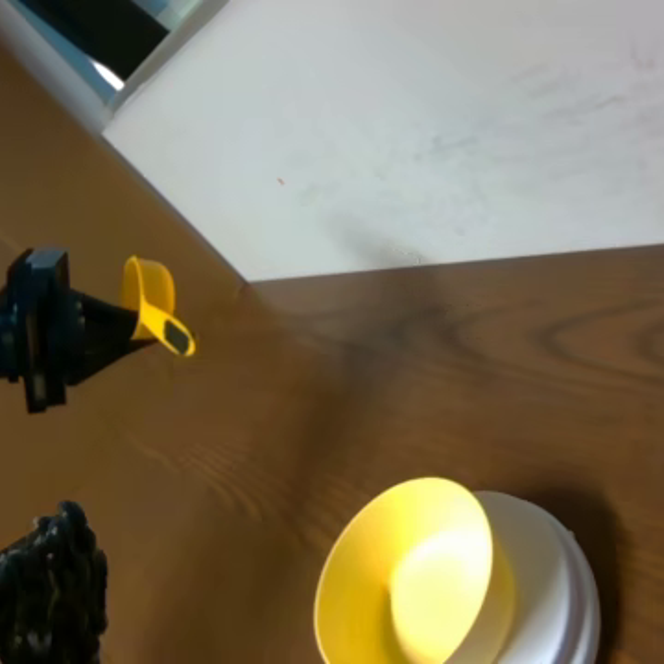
Query: What is the remaining forward travel for the fingers to reach the pale yellow bowl @ 414,598?
Result: 7.5 inches
Query: My fingers vs the pale yellow bowl @ 414,598: how far apart, left to right?
Result: Right by 0.9 inches
Query: Before grasping, in my camera's picture, do I need to go up or down to point straight at the pale yellow bowl @ 414,598?
Result: Down
